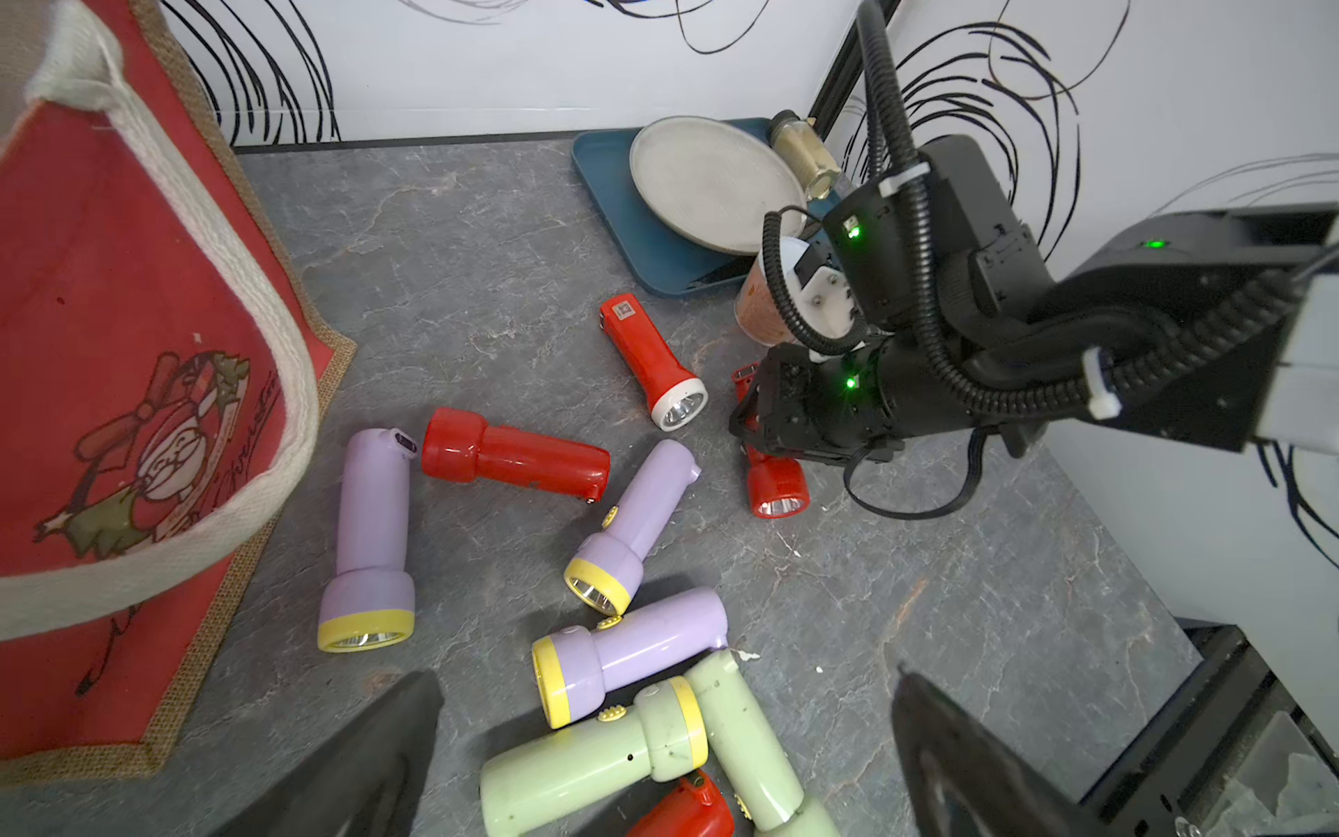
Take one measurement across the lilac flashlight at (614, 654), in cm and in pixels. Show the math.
Real size: about 12.0 cm
Endpoints: (539, 688), (722, 606)
Apparent size = sqrt((722 - 539)^2 + (688 - 606)^2) = 201 px
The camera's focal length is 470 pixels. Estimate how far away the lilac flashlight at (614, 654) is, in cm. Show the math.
Distance from the camera = focal length * real size / apparent size = 470 * 12.0 / 201 = 28.1 cm
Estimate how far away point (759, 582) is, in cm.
35.5
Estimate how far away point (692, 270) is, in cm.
47.3
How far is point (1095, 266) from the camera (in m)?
0.16
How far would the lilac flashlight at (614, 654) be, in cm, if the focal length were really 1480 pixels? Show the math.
Distance from the camera = focal length * real size / apparent size = 1480 * 12.0 / 201 = 88.4 cm
